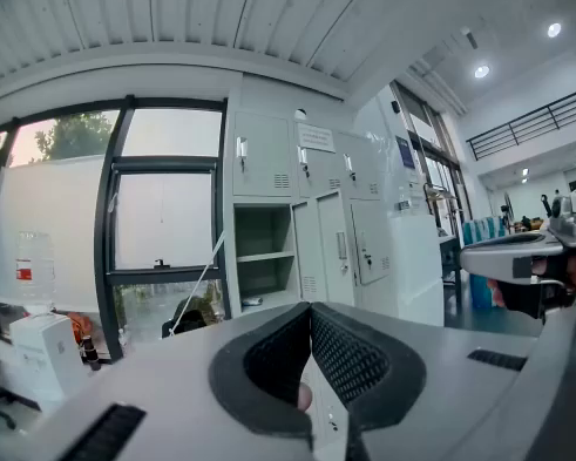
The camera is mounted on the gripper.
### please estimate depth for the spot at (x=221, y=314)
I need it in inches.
The spot at (x=221, y=314) sits about 52 inches away.

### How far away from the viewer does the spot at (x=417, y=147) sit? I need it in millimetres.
Its depth is about 2572 millimetres.

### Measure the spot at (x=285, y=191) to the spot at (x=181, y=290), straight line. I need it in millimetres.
Close to 1103 millimetres.

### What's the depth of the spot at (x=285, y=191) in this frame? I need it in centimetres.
Looks like 75 centimetres.

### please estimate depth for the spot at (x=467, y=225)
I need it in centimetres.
Roughly 125 centimetres from the viewpoint.

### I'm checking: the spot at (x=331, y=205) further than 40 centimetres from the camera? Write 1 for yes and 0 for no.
1

